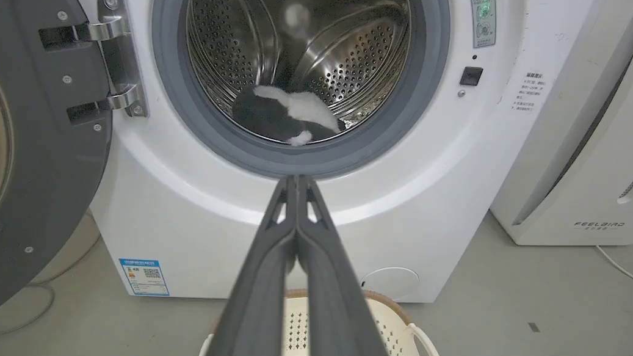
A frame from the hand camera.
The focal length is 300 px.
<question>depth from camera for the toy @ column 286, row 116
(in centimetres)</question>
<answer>Approximately 54 centimetres.</answer>
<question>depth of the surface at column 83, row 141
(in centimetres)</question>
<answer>I'd say 30 centimetres.</answer>
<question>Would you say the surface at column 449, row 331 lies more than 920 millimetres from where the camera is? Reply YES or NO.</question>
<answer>NO</answer>
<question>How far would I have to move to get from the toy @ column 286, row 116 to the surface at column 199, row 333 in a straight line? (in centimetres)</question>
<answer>Just about 43 centimetres.</answer>
